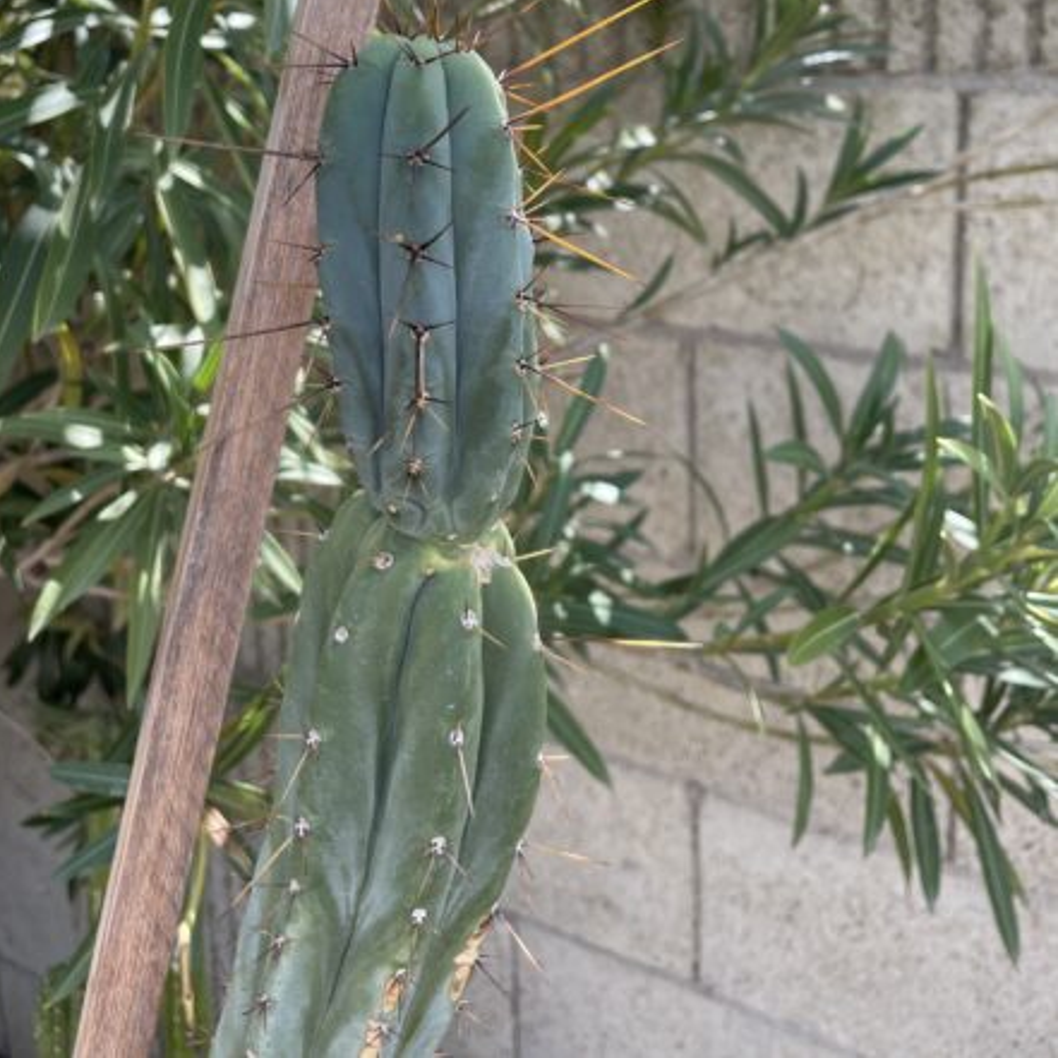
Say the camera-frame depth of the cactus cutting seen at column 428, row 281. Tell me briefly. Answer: It's roughly 3.8 ft from the lens.
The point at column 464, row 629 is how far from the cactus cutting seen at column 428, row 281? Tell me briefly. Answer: It's about 0.5 ft.
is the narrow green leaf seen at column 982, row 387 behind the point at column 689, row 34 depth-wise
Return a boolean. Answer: False
